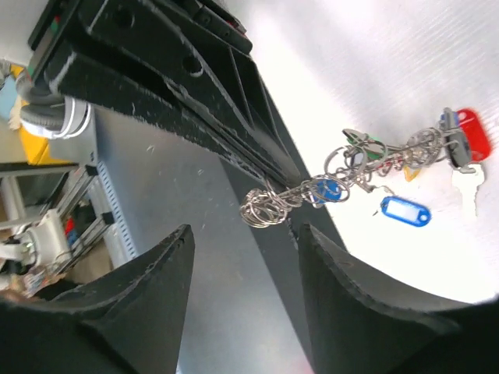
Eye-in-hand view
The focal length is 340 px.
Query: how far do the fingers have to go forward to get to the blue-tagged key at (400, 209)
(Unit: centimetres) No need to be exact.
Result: 12 cm
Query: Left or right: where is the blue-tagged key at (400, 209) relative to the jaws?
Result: Right
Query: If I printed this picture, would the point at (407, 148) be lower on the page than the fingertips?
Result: No
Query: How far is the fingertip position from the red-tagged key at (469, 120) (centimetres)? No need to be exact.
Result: 26 cm
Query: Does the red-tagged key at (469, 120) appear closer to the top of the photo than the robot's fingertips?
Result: Yes
